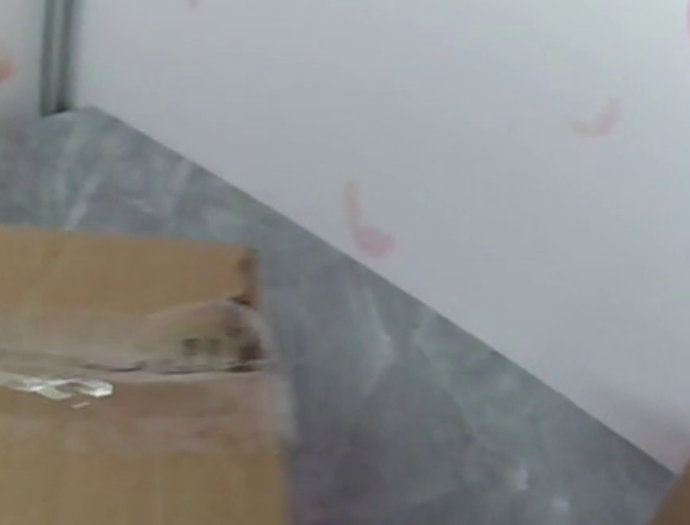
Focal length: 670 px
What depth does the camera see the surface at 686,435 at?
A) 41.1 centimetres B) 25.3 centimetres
A) 41.1 centimetres
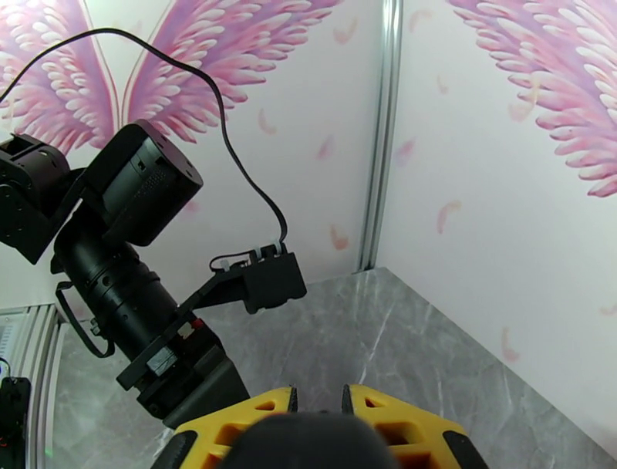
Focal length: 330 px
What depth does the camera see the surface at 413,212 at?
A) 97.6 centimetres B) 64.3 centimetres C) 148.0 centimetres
B) 64.3 centimetres
